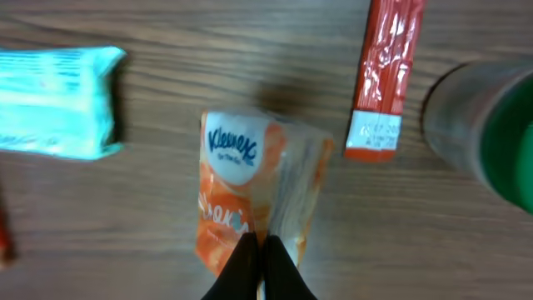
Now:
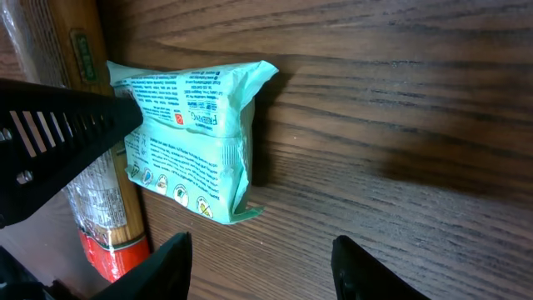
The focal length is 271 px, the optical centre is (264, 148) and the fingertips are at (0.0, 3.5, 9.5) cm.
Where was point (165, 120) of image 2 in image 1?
[29, 86]
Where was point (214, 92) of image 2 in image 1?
[75, 65]
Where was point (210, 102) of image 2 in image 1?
[72, 71]
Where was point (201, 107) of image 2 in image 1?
[64, 75]
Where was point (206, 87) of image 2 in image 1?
[67, 60]
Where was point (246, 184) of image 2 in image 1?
[110, 125]
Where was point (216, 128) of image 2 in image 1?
[80, 89]
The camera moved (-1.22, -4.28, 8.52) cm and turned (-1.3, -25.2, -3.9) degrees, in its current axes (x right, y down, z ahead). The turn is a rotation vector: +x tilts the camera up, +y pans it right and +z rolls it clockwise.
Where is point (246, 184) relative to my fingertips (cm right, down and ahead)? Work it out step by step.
Match in image 1: (110, 125)
Lens distortion: small
Without the rotation = (110, 125) rotated by (1.3, 25.2, 3.9) degrees = (245, 117)
Parallax in y = 117 − 184 = -67 px
Pixels from centre = 117 − 148 = -31 px
Depth = (focal length × move down − pixels from centre × move ahead) ÷ parallax = (271 × (-4.28) − (-31) × 8.52) ÷ (-67) = (-1159.88 − (-264.12)) ÷ (-67) = -895.76 ÷ (-67) = 13.4 cm
Right of the camera = (x − centre x) × depth ÷ focal length = (246 − 264) × 13.4 ÷ 271 = -0.9 cm
Down from the camera = (y − centre y) × depth ÷ focal length = (184 − 148) × 13.4 ÷ 271 = 1.8 cm
Offset = (right, down, depth) − fingertips = (-0.9, 1.8, 13.4) − (0.0, 3.5, 9.5) = (-0.9, -1.7, 3.9) cm
Between the fingers? no
